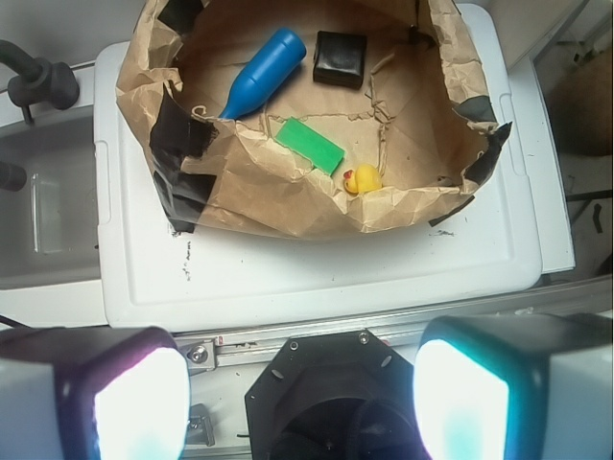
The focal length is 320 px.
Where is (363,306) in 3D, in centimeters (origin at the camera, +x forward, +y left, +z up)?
(28.6, -6.5, -6.5)

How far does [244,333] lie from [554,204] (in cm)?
32.0

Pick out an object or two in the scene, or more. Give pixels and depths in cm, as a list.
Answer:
- yellow duck [364,179]: 27.4 cm

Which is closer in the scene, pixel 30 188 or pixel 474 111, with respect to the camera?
pixel 474 111

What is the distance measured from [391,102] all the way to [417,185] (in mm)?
84

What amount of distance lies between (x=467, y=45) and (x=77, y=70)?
37.4 cm

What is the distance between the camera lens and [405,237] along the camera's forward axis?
0.957 ft

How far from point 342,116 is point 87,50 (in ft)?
0.942

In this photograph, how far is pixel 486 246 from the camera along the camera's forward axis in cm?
28.9

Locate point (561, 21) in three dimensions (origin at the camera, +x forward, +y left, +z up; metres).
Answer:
(0.217, -0.216, 0.170)

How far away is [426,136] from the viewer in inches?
11.52

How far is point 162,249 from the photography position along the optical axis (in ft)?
0.966

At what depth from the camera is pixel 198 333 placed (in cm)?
28.9

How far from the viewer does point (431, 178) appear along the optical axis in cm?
29.0

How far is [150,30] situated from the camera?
0.193 metres

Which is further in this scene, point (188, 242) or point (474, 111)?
point (188, 242)

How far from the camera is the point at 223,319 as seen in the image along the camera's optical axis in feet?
0.943
